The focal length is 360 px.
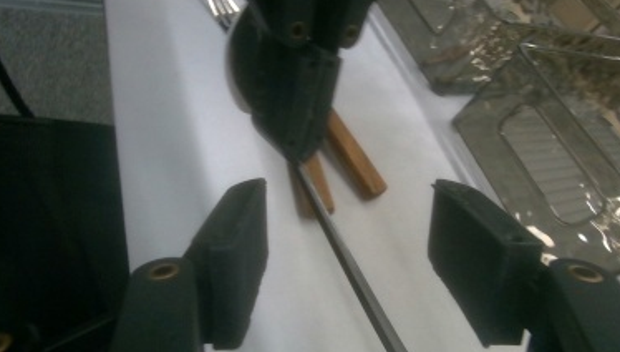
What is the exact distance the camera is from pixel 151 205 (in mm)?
172

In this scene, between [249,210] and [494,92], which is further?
[494,92]

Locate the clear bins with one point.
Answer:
(546, 107)

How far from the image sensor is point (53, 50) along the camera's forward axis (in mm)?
960

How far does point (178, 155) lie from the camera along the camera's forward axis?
7.52 inches

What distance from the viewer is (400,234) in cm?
21.5

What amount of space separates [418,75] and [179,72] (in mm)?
203

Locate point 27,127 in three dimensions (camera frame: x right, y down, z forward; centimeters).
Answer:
(-23.3, -4.0, 29.9)

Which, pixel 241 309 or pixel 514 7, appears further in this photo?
pixel 514 7

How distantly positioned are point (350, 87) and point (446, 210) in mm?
202

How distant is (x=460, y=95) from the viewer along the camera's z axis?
325mm

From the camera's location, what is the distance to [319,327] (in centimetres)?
16.7

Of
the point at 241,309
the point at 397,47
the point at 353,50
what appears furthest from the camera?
the point at 397,47

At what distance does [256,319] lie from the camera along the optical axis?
15.9 centimetres

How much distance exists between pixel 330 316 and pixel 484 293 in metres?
0.11

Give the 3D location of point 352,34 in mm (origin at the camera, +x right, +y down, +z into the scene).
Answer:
(14, -46, 117)

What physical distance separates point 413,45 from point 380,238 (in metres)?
0.20

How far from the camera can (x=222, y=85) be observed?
0.752ft
